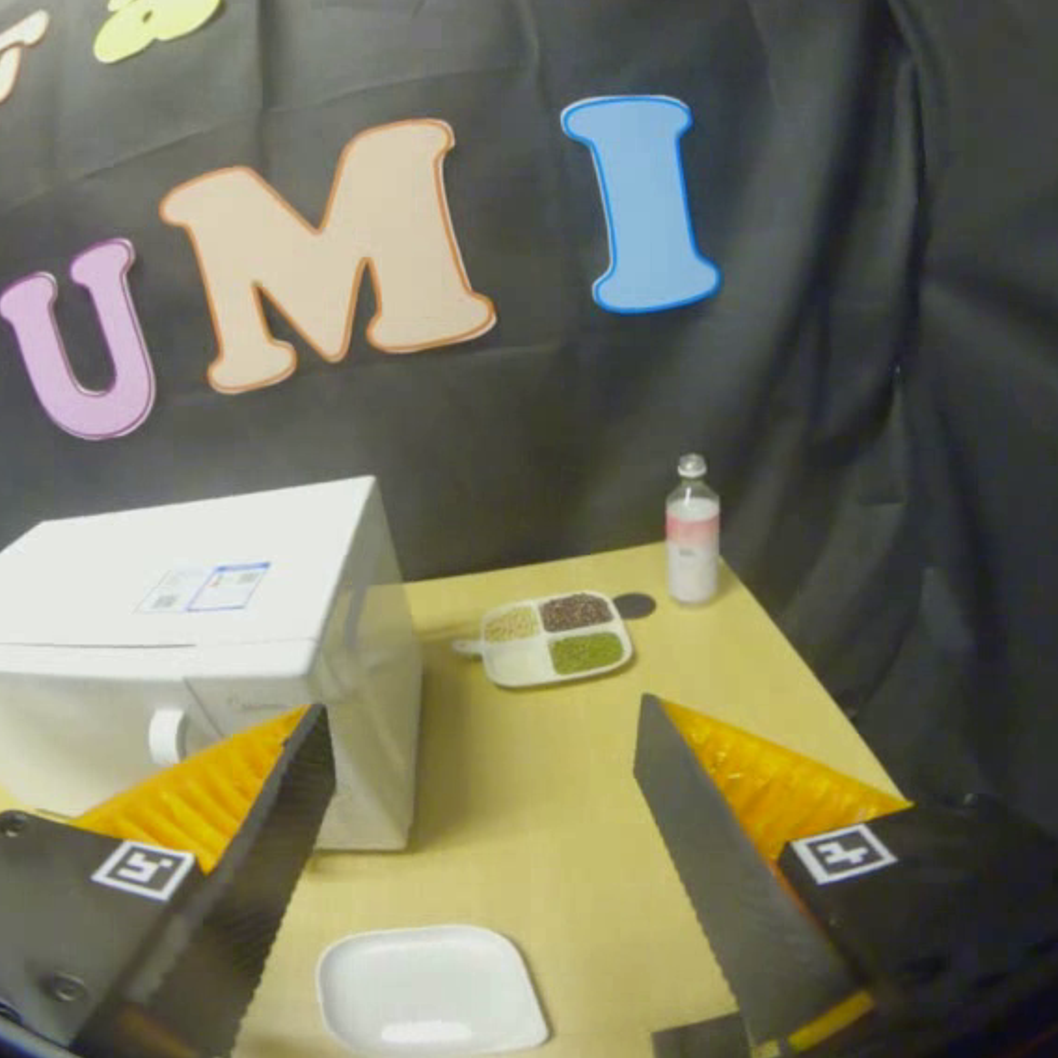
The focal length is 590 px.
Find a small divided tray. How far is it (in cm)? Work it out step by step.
Location: (550, 639)
Edge pixels: (467, 653), (625, 627)
Size in pixels = sqrt((625 - 467)^2 + (653 - 627)^2) = 160 px
Real size ≈ 17.8 cm
Distance = focal length * real size / size in pixels = 590 * 17.8 / 160 = 65.6 cm
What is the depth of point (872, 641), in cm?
76.2
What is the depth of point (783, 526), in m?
0.759
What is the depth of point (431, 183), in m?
0.593
